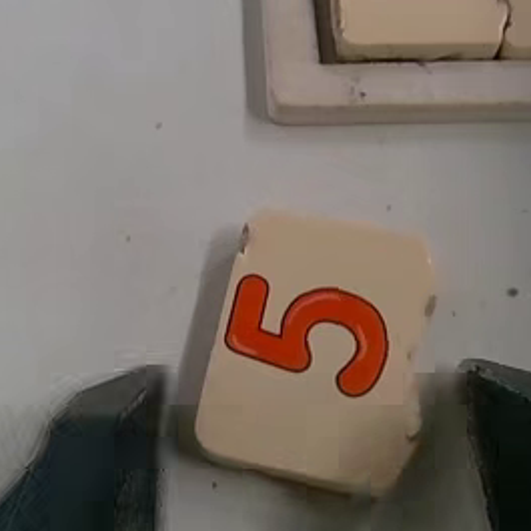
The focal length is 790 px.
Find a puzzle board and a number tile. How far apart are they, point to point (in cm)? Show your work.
Puzzle board: at (311, 87), depth: about 12.2 cm
Number tile: at (307, 399), depth: about 10.0 cm
Difference across the image: about 4.6 cm
Depth difference = 12.2 - 10.0 = 2.2 cm
Distance = sqrt(difference across the image^2 + depth difference^2) = sqrt(4.6^2 + 2.2^2) = 5.1 cm
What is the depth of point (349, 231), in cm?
10.9
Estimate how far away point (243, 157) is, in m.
0.120
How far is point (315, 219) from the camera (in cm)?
11.0
